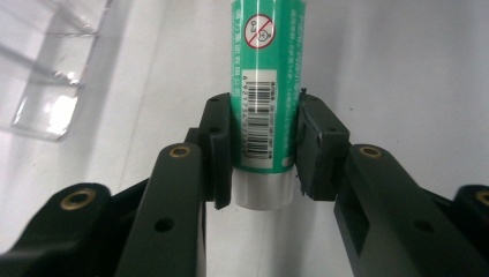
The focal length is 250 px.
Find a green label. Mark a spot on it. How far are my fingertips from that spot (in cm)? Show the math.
Where the fingertips would meet: pixel (255, 127), depth ≈ 10.8 cm
Green label: pixel (266, 20), depth ≈ 7.2 cm
Forward = object depth - fingertip depth = 7.2 - 10.8 = -3.6 cm
Right of the fingertips ≈ 0.2 cm
Down from the fingertips ≈ -3.0 cm
Straight-line distance = sqrt(forward^2 + right^2 + down^2) = sqrt((-3.6)^2 + 0.2^2 + (-3.0)^2) = 4.7 cm
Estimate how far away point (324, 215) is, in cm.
11.9
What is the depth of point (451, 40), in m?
0.122
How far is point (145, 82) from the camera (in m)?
0.166
